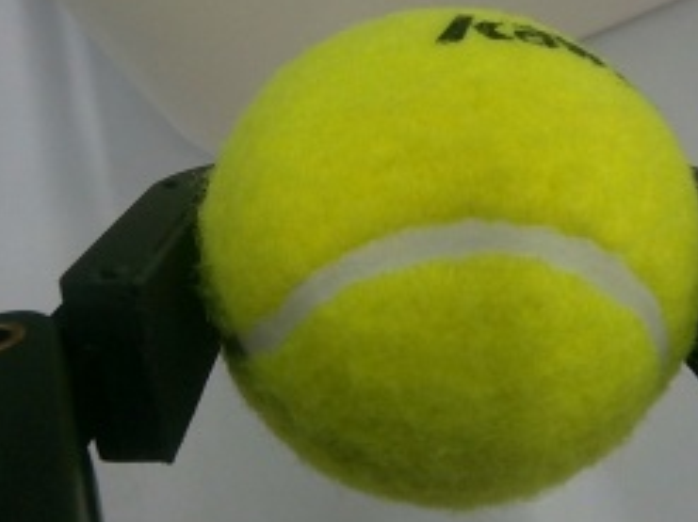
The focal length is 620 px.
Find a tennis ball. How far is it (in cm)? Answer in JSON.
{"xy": [450, 221], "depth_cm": 6.2}
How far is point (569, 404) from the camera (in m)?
0.065
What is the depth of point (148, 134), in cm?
23.7
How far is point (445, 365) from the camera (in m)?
0.064
